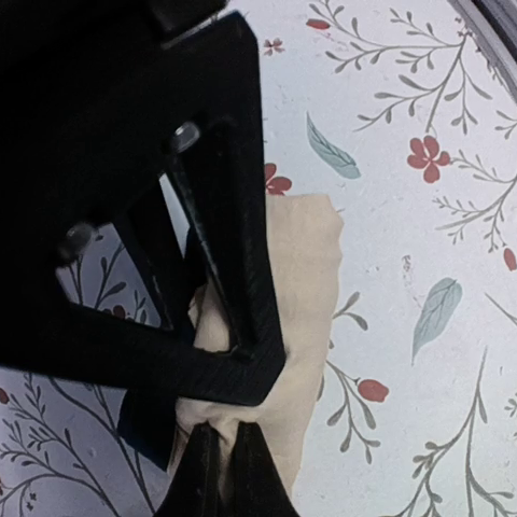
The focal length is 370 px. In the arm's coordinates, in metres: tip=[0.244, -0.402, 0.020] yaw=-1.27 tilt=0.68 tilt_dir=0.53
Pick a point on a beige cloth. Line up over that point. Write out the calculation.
Beige cloth: pixel (305, 225)
Spot straight below the gripper: (227, 438)
Offset right in the picture ≈ 0.023 m
Offset up in the picture ≈ 0.056 m
Picture right, in the arm's axes = (cos(yaw), sin(yaw)) = (cos(-1.27), sin(-1.27)) = (0.296, -0.955)
Picture up, in the arm's axes = (-sin(yaw), cos(yaw)) = (0.955, 0.296)
Move = offset right · picture right + offset up · picture up = 0.023 · (0.296, -0.955) + 0.056 · (0.955, 0.296) = (0.060, -0.005) m
New position = tip + move = (0.244, -0.402) + (0.060, -0.005) = (0.304, -0.407) m
Distance to move = √(0.060² + (-0.005)²) = 0.060 m
Lined up already (within 0.02 m)? 0.060 ≥ 0.02, so no
